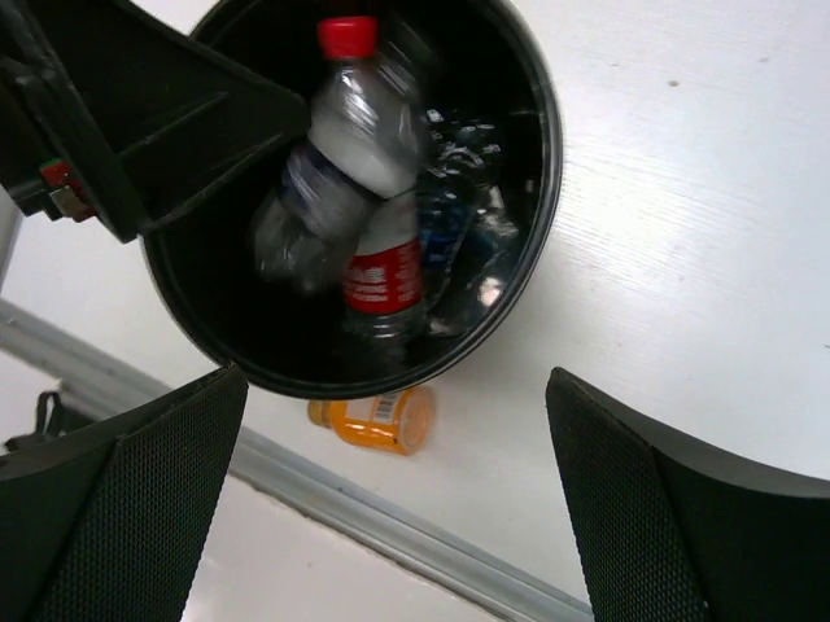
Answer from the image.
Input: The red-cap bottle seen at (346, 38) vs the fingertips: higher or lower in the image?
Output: higher
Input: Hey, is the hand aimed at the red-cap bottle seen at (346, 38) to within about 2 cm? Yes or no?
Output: no
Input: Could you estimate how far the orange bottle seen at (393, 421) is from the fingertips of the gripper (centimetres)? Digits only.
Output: 31
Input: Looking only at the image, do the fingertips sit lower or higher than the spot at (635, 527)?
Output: higher
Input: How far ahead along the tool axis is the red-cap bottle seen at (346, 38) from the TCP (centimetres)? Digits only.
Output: 22
